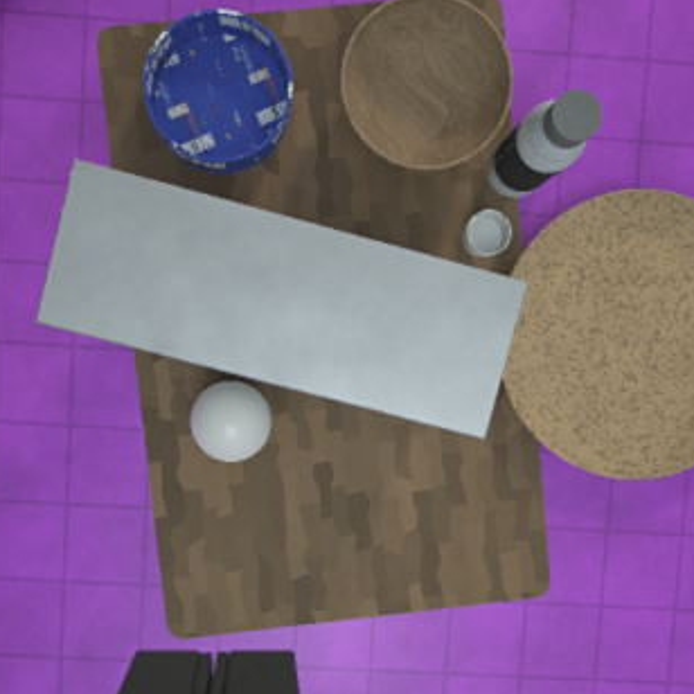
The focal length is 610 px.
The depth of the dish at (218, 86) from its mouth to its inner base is 2.5 cm.
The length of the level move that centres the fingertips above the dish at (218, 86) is 24.6 cm.
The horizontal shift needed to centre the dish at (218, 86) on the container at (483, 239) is 21.5 cm.
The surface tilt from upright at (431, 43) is 46°.
